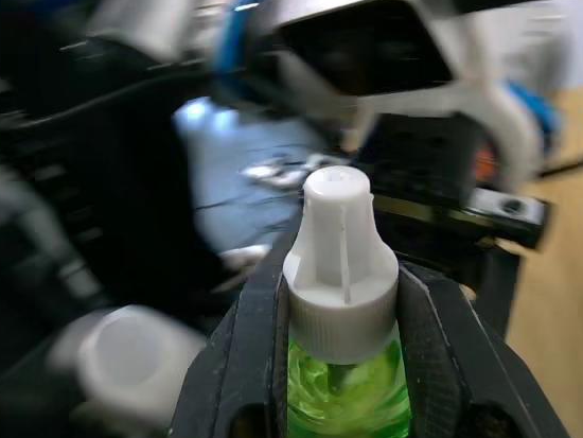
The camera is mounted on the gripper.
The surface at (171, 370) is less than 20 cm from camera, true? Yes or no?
no
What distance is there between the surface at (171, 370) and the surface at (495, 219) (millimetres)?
329 mm
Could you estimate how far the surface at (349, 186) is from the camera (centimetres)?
8.1 cm
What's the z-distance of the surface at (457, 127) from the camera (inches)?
5.1 in
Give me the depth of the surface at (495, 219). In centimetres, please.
11.6 cm
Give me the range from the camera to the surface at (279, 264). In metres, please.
0.087 m
